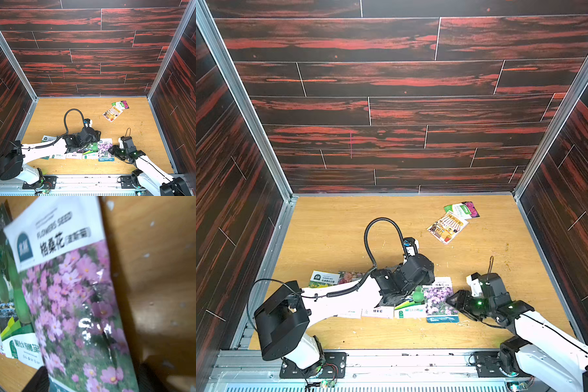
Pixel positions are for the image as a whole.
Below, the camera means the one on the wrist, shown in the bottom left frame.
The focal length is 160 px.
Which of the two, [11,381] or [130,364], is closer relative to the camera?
[130,364]

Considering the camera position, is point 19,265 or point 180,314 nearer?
point 180,314

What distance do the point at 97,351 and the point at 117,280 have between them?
47 millimetres

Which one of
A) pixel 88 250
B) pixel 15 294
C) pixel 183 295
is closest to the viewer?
pixel 183 295

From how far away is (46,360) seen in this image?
15.4 centimetres

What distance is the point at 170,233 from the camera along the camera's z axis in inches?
2.80

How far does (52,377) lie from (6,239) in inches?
5.51

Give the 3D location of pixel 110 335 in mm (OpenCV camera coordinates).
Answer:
(7, 23, 100)

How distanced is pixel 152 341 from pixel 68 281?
0.062 meters

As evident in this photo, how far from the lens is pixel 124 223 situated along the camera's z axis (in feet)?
0.269

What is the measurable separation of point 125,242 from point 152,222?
1.6 centimetres

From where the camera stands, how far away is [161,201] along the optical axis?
0.229 feet

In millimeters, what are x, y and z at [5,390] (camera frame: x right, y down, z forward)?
(-189, 181, 327)

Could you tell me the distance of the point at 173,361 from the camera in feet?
0.284

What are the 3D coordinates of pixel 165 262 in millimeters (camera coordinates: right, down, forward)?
(31, -14, 76)

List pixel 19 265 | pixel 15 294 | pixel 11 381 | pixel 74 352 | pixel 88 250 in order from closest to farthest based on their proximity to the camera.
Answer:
pixel 88 250 → pixel 74 352 → pixel 19 265 → pixel 15 294 → pixel 11 381

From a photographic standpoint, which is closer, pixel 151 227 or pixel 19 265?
pixel 151 227

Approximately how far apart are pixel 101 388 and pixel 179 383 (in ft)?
0.167

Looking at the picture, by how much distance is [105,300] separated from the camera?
0.096m

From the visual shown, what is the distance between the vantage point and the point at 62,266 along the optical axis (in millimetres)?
110

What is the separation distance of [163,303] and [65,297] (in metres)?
0.064

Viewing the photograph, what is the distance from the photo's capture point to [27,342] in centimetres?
19.2

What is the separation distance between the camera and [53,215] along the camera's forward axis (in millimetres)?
106
